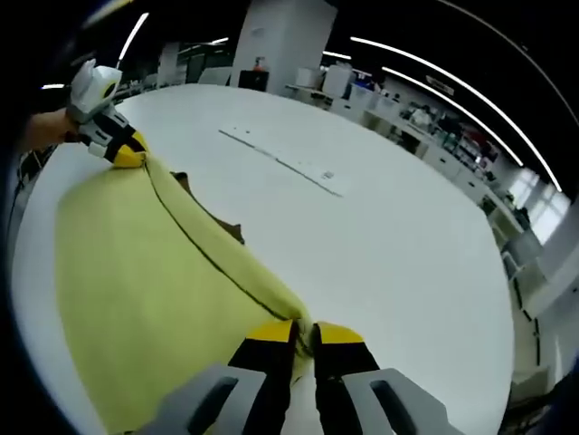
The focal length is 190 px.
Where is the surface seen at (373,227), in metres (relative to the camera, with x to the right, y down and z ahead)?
(0.090, -0.007, 0.225)

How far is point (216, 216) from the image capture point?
177 mm

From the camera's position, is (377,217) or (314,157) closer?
(377,217)

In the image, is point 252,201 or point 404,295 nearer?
point 404,295

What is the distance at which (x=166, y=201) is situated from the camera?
0.537 ft

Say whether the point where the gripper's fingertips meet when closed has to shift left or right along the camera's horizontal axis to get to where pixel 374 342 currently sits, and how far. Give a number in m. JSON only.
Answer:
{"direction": "right", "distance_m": 0.048}

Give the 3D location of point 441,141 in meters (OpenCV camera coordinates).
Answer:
(3.784, -2.448, 3.700)

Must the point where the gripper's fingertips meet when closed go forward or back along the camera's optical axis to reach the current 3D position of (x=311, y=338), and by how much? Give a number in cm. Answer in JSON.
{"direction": "back", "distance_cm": 2.3}

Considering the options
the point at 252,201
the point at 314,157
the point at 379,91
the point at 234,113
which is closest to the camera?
the point at 252,201

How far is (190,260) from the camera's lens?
0.431 ft

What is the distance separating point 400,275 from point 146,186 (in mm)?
312

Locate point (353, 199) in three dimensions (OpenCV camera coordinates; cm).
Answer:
(7.3, -4.6, 25.5)

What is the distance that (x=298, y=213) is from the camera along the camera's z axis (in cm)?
20.8

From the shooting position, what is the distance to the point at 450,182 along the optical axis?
0.575 metres

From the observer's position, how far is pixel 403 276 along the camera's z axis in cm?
18.2

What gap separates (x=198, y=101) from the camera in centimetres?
53.2

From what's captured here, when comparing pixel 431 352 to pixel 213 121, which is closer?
pixel 431 352

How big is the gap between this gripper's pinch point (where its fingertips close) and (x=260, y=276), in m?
0.046

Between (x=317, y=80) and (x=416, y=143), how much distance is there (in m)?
3.004

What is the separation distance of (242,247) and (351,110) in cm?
218.2

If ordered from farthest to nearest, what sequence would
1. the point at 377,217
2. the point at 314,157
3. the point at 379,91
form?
1. the point at 379,91
2. the point at 314,157
3. the point at 377,217

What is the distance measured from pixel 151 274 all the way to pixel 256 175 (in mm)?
176

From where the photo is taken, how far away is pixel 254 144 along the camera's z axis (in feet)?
1.012

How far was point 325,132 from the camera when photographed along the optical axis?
1.528 ft

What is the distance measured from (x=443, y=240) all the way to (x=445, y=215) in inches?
4.62

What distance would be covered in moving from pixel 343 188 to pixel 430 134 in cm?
565.1

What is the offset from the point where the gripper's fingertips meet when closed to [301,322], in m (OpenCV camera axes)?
(-0.010, 0.000, -0.017)
